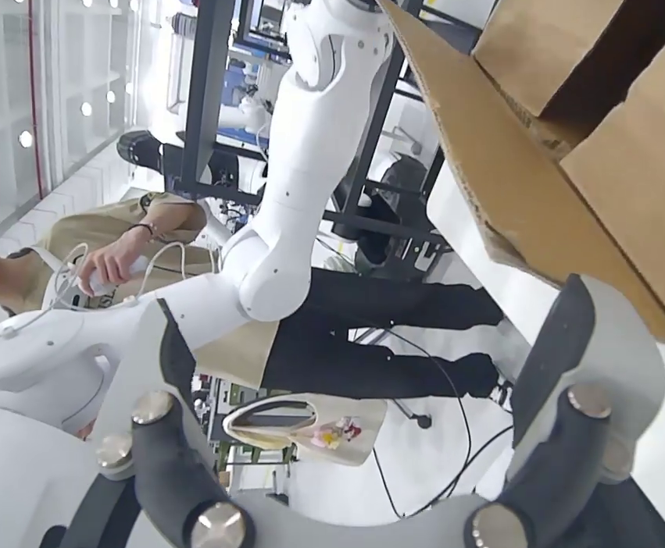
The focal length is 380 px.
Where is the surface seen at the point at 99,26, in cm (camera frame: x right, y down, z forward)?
(-302.5, -317.6, 494.5)

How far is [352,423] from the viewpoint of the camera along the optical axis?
4.456 feet

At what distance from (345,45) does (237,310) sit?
1.152 feet

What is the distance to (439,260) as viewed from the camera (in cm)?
165.7

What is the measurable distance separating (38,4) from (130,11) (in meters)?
1.027

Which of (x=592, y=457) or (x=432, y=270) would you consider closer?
(x=592, y=457)

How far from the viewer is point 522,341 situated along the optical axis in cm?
116.5

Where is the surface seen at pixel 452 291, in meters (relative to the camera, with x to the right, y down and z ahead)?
(0.376, 0.076, 1.193)

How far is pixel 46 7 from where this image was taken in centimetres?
420.2

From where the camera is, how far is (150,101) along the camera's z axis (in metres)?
5.428

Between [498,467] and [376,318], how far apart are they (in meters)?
0.493

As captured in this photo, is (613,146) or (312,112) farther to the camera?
(312,112)

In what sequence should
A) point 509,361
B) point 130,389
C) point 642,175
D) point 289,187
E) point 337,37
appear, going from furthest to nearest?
point 509,361 > point 289,187 > point 337,37 > point 642,175 > point 130,389

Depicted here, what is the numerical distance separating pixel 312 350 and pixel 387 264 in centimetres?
70.8

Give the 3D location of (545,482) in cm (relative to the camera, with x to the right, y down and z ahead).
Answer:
(3.6, 3.7, 6.2)

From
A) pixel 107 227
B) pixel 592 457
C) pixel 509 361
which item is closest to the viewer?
pixel 592 457

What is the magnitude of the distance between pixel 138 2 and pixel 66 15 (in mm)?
824

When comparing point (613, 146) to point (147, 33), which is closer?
point (613, 146)

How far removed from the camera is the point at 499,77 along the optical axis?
0.894 feet

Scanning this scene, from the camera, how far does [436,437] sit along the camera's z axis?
1.433 m

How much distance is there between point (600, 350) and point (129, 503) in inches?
3.96

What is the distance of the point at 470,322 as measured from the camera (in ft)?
3.916

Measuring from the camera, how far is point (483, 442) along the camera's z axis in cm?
120.1
